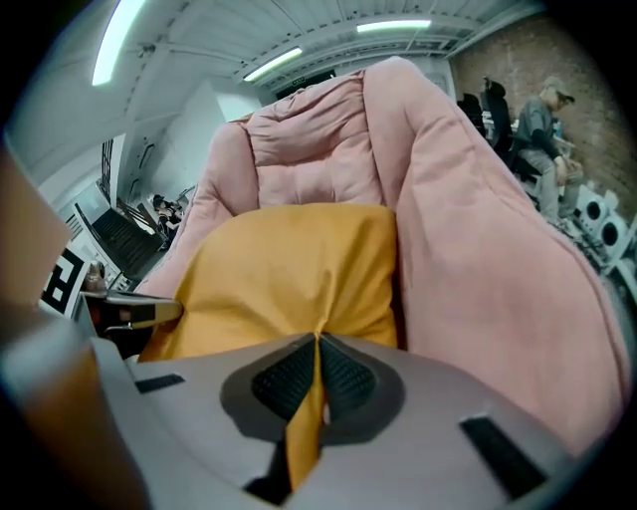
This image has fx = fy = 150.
The distance between the camera and the surface at [365, 178] comes out to 11.6 inches.
The surface at [313, 182] is at a depth of 13.8 inches.
In this image, the depth of the surface at [309, 127] is roughly 12.0 inches.
The picture puts the surface at [244, 129] at a depth of 14.3 inches.
The camera is separated from the surface at [367, 154] by 11.4 inches.
